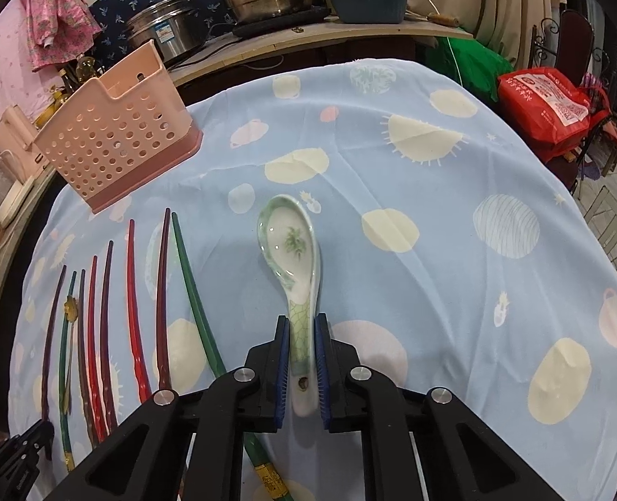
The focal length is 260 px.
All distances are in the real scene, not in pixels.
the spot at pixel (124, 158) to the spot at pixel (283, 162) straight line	0.19 m
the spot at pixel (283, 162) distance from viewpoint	0.20 m
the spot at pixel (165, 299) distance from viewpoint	0.16 m
